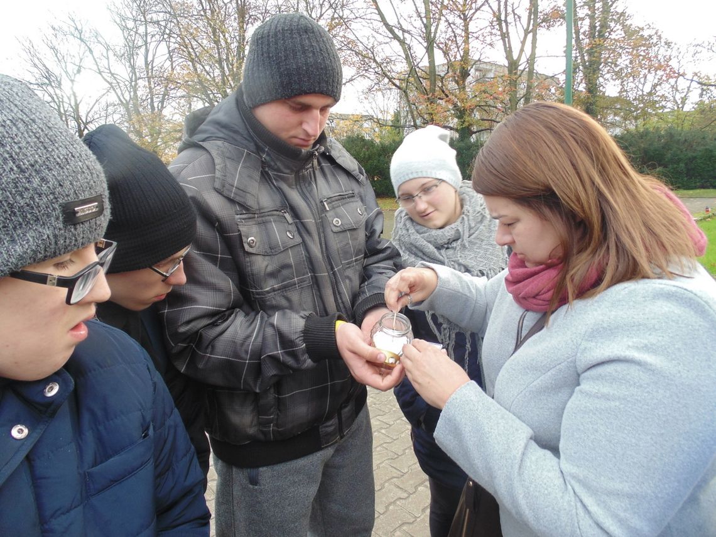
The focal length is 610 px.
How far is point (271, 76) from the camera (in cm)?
126.9
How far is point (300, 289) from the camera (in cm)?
131.1
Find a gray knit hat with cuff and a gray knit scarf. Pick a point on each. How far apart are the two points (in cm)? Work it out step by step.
Gray knit hat with cuff: pixel (291, 61), depth ≈ 126.5 cm
Gray knit scarf: pixel (453, 250), depth ≈ 173.1 cm
Difference in the image plane ≈ 55.7 cm
Depth difference = 173.1 − 126.5 = 46.6 cm
Total distance = √(difference in the image plane² + depth difference²) = √(55.7² + 46.6²) = 72.6 cm
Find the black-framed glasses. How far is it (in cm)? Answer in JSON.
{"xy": [78, 279], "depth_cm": 84.8}
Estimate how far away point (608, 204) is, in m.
1.01
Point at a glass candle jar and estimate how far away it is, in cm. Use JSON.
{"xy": [392, 337], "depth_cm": 124.8}
